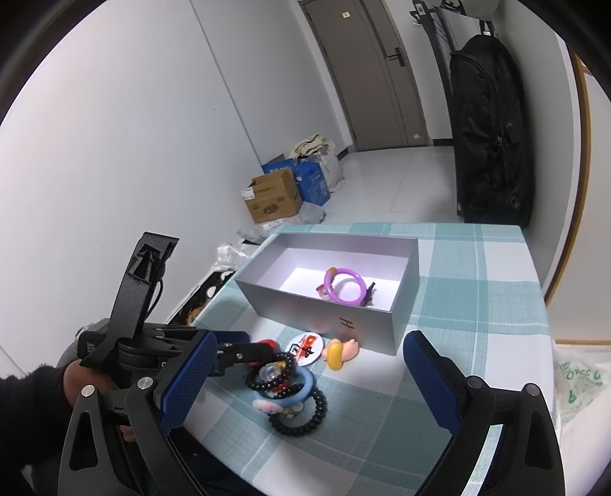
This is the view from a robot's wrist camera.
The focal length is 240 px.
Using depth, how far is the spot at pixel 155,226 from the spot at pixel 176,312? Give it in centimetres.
41.8 cm.
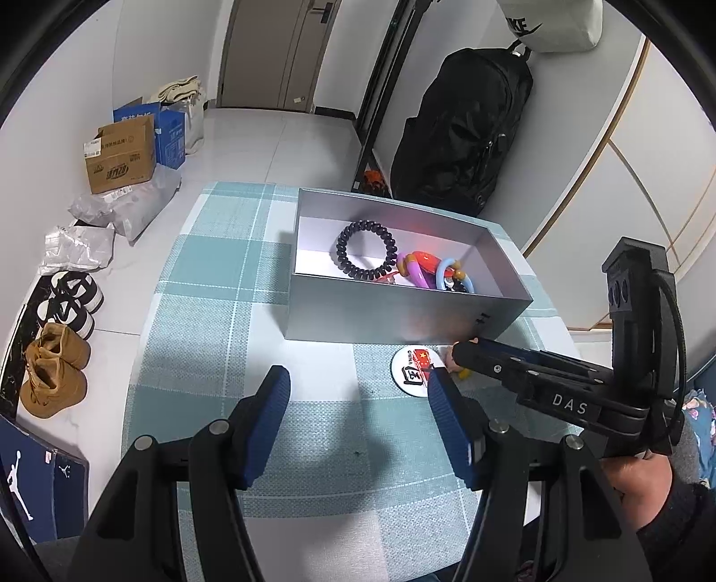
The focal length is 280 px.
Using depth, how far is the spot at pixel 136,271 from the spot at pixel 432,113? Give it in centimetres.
89.6 cm.
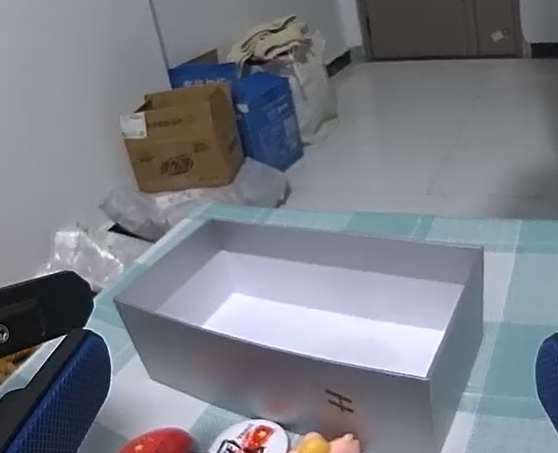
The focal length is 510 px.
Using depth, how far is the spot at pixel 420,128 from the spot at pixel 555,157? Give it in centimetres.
51.2 cm.
